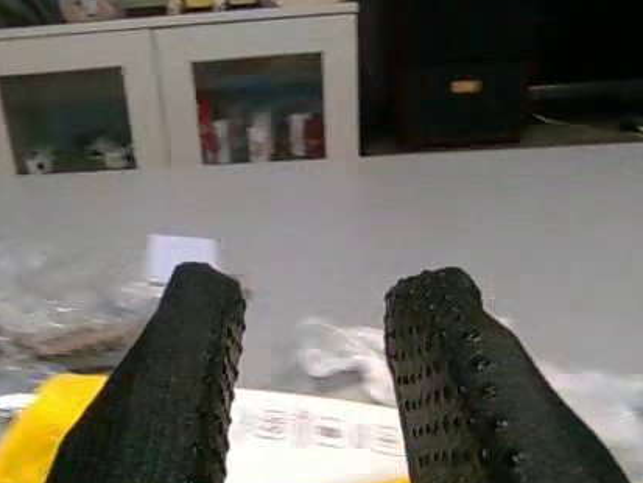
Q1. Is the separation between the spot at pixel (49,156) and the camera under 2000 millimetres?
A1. Yes

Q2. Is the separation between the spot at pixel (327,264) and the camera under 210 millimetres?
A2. No

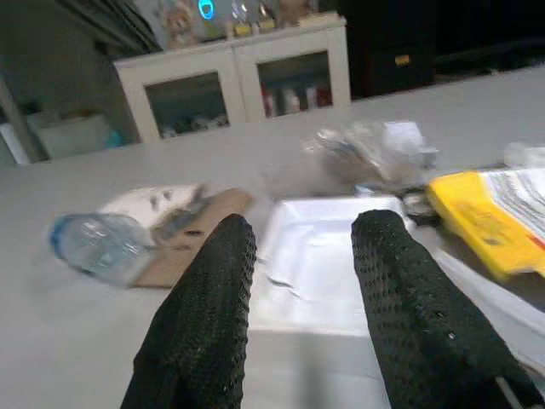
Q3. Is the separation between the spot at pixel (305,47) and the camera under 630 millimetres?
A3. No

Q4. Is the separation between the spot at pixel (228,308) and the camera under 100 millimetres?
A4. Yes

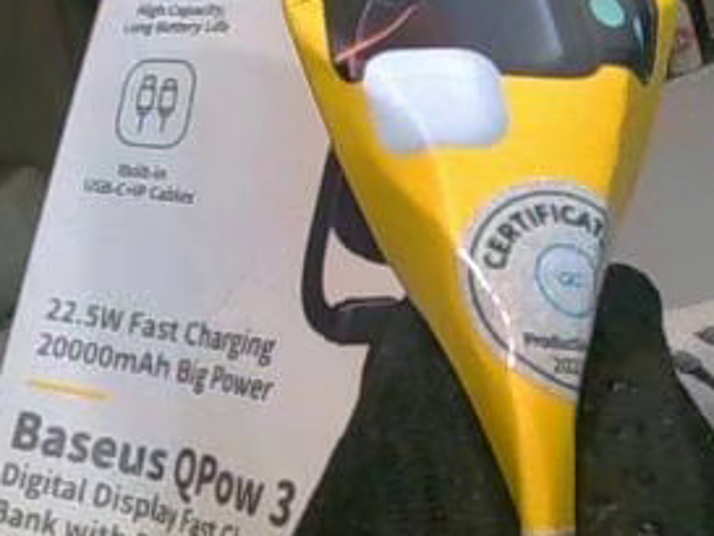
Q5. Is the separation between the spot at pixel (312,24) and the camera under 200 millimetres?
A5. Yes

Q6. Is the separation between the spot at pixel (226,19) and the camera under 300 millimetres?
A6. Yes

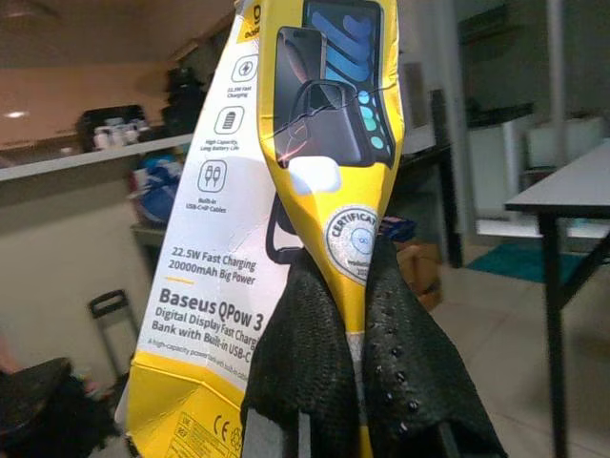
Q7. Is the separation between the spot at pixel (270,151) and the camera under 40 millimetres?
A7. No

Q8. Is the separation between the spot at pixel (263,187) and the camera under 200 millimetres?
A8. Yes

